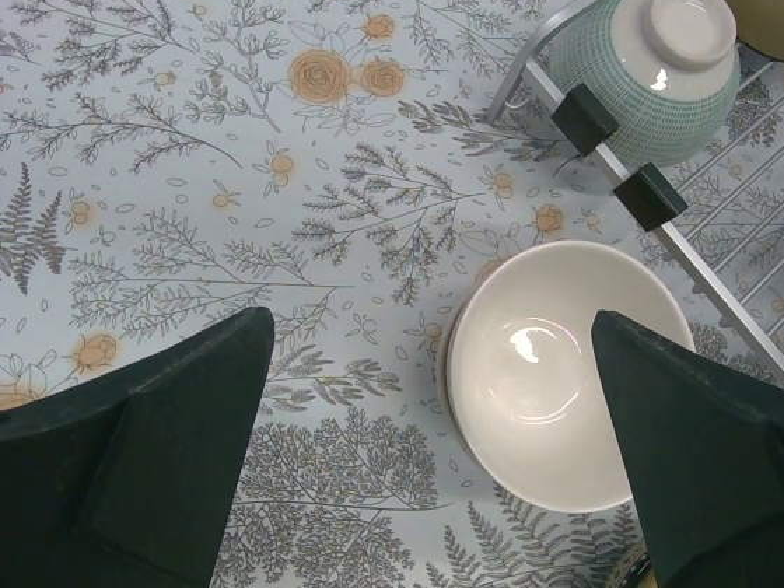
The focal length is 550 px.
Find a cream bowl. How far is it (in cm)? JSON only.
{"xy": [527, 405], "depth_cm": 28.8}
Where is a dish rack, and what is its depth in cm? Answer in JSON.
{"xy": [751, 238], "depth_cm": 36.4}
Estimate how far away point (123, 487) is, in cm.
8.0
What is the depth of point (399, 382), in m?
0.315
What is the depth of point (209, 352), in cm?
11.1
